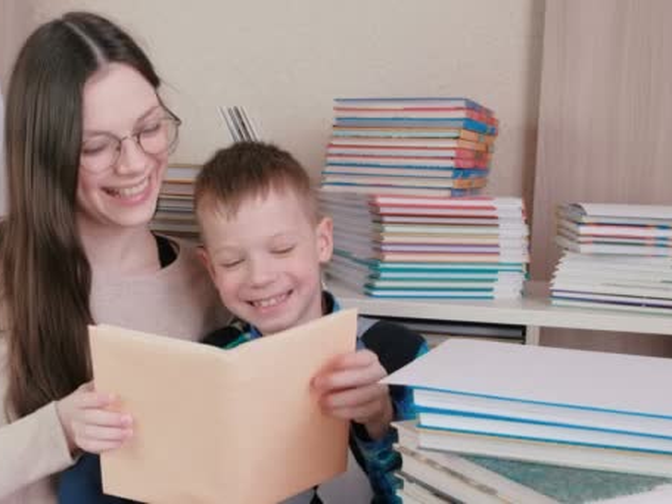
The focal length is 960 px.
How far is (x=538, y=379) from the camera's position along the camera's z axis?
92cm

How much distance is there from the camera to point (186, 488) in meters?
1.02

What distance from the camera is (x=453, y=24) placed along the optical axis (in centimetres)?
207

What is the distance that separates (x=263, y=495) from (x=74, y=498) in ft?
1.12

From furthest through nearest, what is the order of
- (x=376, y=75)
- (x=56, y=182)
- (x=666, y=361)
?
1. (x=376, y=75)
2. (x=56, y=182)
3. (x=666, y=361)

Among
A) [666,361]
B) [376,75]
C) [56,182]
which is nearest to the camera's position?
[666,361]

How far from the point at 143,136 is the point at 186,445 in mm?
521

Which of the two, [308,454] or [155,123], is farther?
[155,123]

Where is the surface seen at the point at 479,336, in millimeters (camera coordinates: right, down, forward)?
(261, 154, 1753)

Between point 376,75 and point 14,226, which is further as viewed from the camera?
point 376,75

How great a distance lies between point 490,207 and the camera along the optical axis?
171 centimetres

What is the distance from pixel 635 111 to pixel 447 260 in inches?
21.8

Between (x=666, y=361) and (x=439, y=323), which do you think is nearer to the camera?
(x=666, y=361)

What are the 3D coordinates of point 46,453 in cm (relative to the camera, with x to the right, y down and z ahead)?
(-36, 25, 119)

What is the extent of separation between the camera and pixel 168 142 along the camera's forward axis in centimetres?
143

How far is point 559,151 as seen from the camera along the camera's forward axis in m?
1.98

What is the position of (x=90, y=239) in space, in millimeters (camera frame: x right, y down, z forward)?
(-371, -19, 1458)

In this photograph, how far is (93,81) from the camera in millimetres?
1339

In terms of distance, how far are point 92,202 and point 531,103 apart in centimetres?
105

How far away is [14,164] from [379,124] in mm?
677

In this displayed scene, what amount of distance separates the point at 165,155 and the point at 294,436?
534 mm

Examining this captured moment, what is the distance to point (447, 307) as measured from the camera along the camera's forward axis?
169 cm

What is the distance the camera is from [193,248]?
1596 millimetres
